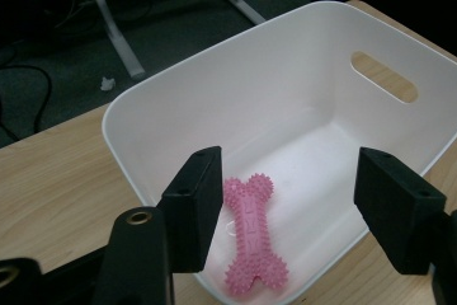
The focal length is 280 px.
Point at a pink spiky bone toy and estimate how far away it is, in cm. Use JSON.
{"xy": [250, 234], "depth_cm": 26.2}
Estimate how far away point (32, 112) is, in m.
1.223
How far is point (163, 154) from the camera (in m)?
0.266
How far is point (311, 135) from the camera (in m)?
0.364
